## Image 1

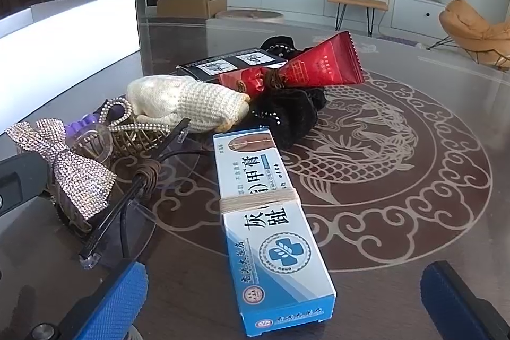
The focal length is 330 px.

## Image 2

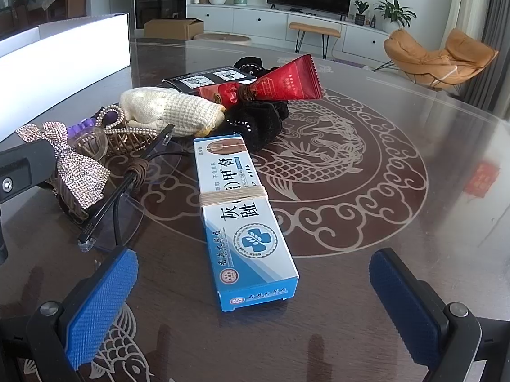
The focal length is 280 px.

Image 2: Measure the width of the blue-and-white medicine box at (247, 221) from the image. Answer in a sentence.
From the image, the width of the blue-and-white medicine box at (247, 221) is estimated at 41 millimeters.
